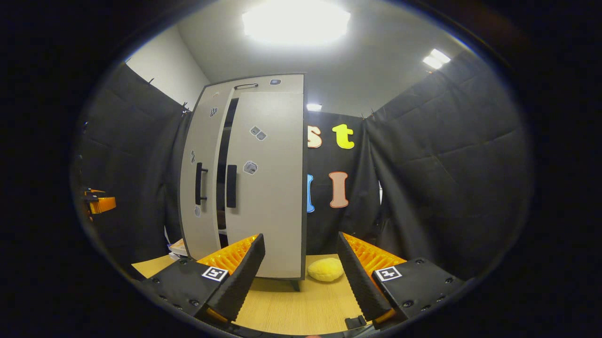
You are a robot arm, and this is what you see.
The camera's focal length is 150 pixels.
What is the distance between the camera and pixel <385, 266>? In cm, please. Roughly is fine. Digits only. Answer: 7
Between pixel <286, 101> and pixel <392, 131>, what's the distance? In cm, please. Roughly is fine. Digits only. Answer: 82
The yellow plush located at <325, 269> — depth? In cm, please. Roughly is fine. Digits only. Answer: 54
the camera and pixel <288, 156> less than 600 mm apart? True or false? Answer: true
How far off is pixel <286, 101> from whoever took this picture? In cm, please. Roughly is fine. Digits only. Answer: 47
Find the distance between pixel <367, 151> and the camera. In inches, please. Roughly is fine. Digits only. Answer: 46
